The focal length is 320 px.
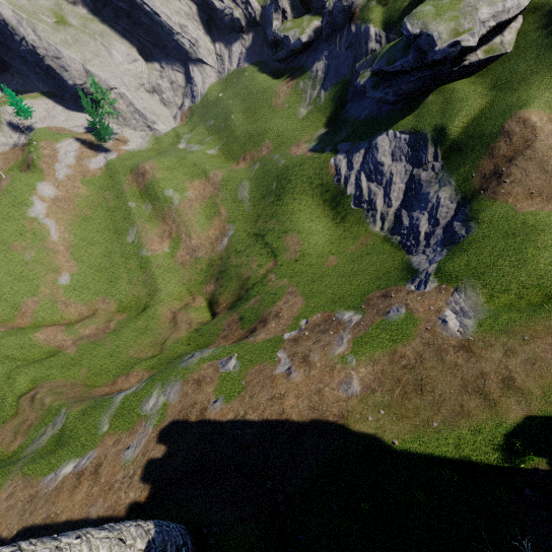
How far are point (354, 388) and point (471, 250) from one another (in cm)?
1408

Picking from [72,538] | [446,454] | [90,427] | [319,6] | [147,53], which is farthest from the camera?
[147,53]

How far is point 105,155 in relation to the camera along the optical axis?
195ft

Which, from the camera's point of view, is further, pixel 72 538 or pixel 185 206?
pixel 185 206

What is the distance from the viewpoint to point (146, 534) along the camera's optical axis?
492 inches

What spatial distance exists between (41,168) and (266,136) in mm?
39388

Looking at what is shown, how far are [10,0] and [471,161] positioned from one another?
84.4 meters

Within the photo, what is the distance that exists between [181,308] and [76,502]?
2402 centimetres

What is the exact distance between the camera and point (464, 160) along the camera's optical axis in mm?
31855

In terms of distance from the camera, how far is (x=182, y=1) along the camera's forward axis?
66.4 m

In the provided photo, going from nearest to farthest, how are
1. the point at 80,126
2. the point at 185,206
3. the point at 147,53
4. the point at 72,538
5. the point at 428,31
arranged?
the point at 72,538
the point at 428,31
the point at 185,206
the point at 80,126
the point at 147,53

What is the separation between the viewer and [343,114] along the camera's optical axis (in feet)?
162

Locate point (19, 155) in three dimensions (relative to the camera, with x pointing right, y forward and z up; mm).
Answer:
(-47241, 58229, 22053)

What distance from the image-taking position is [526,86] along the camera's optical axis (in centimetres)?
3091

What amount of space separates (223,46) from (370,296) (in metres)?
67.0

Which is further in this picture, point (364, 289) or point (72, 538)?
point (364, 289)

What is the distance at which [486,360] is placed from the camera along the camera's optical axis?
1862 centimetres

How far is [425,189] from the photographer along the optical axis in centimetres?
3416

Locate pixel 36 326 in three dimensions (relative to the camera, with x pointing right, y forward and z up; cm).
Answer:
(-3170, 4130, -668)

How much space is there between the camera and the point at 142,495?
1954cm

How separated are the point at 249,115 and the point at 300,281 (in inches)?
1597

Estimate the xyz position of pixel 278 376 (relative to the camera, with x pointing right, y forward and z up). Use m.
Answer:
(0.14, 23.15, -7.28)

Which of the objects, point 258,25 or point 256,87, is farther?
point 258,25
